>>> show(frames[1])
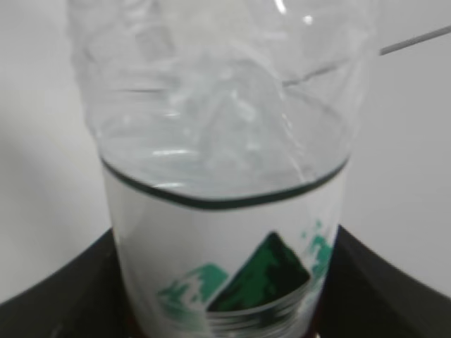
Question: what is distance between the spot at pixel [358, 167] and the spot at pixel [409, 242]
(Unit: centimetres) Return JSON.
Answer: {"value_cm": 8.0}

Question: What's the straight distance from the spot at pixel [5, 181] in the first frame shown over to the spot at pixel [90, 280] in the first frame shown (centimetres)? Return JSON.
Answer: {"value_cm": 12.8}

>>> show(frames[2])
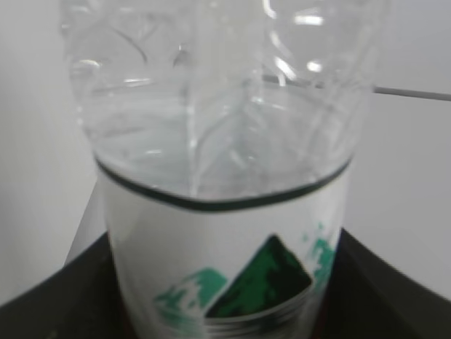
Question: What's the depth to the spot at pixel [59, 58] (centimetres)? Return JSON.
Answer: {"value_cm": 22.3}

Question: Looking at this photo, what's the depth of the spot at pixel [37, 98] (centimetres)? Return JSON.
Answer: {"value_cm": 20.9}

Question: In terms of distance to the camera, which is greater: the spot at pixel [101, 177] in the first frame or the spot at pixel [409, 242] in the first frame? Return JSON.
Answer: {"value": "spot at pixel [409, 242] in the first frame"}

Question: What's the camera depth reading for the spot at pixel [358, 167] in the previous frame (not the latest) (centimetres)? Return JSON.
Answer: {"value_cm": 33.4}

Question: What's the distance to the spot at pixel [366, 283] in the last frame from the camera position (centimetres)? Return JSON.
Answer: {"value_cm": 7.7}

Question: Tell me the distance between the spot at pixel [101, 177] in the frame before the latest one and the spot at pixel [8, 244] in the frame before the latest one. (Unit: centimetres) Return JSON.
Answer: {"value_cm": 7.8}

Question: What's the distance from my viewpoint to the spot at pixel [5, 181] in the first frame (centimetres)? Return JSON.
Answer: {"value_cm": 17.4}

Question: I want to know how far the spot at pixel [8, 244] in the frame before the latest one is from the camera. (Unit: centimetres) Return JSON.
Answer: {"value_cm": 16.6}

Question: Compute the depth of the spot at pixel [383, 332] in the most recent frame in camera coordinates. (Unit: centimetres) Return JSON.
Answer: {"value_cm": 6.6}

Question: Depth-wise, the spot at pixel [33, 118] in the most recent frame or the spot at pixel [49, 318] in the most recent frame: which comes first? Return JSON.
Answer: {"value": "spot at pixel [49, 318] in the most recent frame"}

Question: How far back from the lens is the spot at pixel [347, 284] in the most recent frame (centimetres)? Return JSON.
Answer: {"value_cm": 8.4}

